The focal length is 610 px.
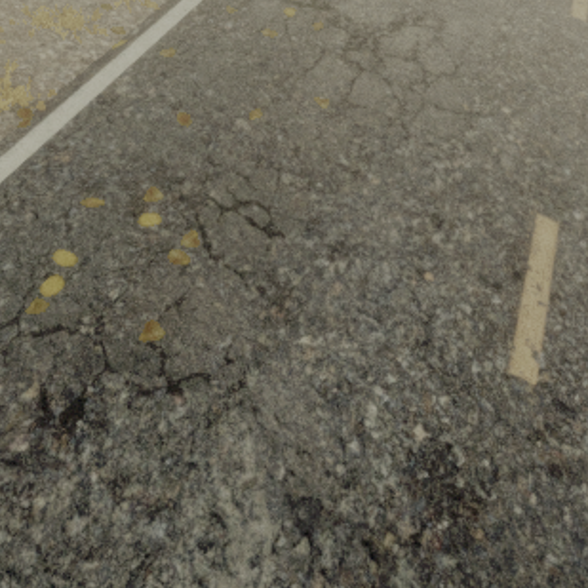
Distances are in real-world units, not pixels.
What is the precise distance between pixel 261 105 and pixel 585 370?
2.94 metres

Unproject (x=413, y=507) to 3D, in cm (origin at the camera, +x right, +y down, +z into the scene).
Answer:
(58, 105, 355)

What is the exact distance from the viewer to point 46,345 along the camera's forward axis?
3397 millimetres

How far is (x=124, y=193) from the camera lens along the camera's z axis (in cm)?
407

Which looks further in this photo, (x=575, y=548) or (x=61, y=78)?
(x=61, y=78)

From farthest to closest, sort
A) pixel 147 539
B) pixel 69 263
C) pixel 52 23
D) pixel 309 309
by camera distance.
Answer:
1. pixel 52 23
2. pixel 309 309
3. pixel 69 263
4. pixel 147 539

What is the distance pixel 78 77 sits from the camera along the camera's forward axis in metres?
4.70

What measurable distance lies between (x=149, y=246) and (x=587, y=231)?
3.40 m

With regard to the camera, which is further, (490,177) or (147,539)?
(490,177)

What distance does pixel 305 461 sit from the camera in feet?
11.5

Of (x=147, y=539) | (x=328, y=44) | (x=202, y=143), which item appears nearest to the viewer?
(x=147, y=539)

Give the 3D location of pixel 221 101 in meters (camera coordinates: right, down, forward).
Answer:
(-0.60, -1.59, 4.80)

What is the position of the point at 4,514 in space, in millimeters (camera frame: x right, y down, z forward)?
(-1369, 1010, 2954)

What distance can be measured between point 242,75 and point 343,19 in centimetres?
153

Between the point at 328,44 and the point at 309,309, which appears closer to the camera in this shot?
the point at 309,309

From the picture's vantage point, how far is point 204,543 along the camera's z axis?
3.15 meters

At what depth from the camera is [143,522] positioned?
10.2ft

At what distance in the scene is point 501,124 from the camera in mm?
5527

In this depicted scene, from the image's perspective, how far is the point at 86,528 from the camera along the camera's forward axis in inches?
119

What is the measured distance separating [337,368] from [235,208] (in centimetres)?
128

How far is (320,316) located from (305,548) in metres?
1.28

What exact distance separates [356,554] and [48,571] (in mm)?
1457

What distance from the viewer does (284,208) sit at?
4.36 metres
